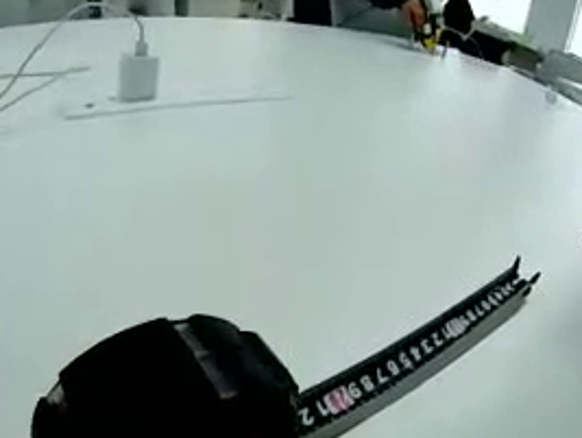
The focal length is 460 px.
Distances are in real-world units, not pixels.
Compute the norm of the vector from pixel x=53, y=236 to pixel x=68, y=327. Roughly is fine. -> 8 cm
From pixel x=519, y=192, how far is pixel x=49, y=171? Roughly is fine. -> 51 cm
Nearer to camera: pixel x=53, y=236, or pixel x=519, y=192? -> Pixel x=53, y=236
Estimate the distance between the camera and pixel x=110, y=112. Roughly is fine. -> 46 cm
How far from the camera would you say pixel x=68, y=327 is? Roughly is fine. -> 22 cm
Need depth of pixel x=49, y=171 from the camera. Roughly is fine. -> 34 cm
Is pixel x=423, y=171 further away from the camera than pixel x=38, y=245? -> Yep
